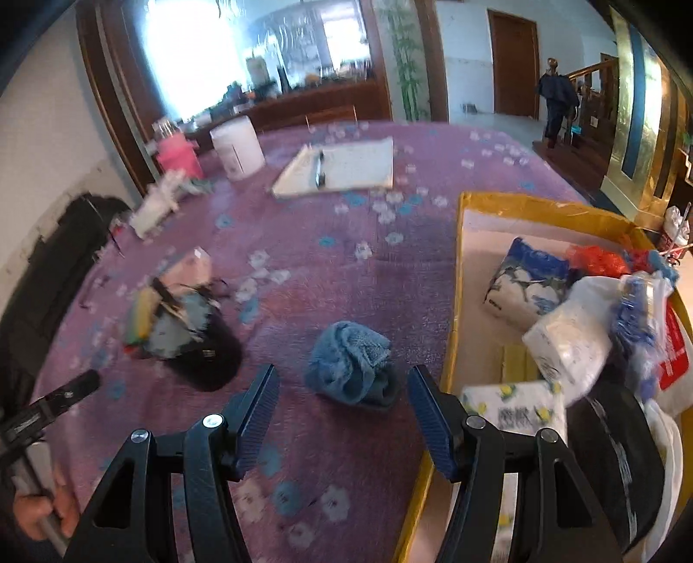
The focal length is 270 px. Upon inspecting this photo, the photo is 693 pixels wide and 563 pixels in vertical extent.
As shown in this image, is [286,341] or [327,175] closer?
[286,341]

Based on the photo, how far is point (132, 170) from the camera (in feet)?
3.606

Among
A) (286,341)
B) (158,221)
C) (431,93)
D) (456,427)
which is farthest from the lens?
(431,93)

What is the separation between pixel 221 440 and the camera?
6.7 centimetres

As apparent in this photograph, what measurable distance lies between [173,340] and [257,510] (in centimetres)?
12.1

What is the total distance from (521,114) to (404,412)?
5.247 metres

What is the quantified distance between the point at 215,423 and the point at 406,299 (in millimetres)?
163

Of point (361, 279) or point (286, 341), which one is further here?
point (361, 279)

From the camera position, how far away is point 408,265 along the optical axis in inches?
8.85

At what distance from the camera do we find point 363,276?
224 mm

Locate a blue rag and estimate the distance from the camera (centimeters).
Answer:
(350, 367), 13.3 centimeters

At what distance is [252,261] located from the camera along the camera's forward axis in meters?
0.269

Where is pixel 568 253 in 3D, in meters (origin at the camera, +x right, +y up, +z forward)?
(0.209, 0.042, 0.177)

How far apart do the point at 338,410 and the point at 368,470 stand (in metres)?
0.043

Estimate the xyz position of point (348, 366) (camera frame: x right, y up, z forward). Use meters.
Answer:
(0.004, -0.034, 0.133)

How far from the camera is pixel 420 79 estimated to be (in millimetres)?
856

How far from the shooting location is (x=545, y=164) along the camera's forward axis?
0.324 m

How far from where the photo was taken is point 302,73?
85.0cm

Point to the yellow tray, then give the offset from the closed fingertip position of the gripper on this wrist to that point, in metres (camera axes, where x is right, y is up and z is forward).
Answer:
(536,205), offset (0.185, 0.126, 0.062)
